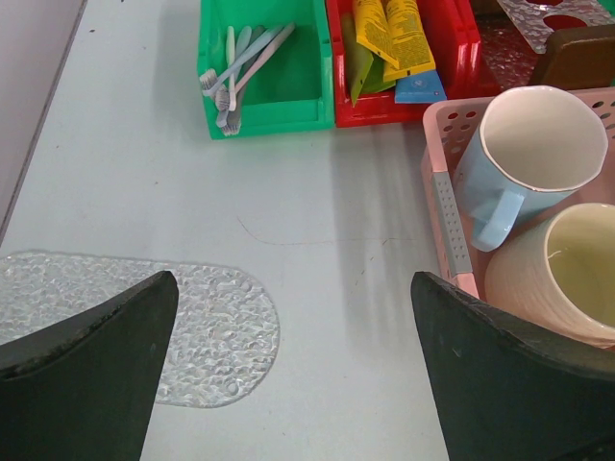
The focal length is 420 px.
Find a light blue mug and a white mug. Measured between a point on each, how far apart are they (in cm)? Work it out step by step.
Light blue mug: pixel (532, 157), depth: about 31.6 cm
White mug: pixel (586, 276), depth: about 34.1 cm
Offset in the image plane: about 11.1 cm
Depth offset = 34.1 - 31.6 = 2.5 cm
Distance = sqrt(offset in the image plane^2 + depth offset^2) = sqrt(11.1^2 + 2.5^2) = 11.4 cm
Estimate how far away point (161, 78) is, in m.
0.468
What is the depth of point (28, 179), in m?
0.424
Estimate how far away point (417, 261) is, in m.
0.366
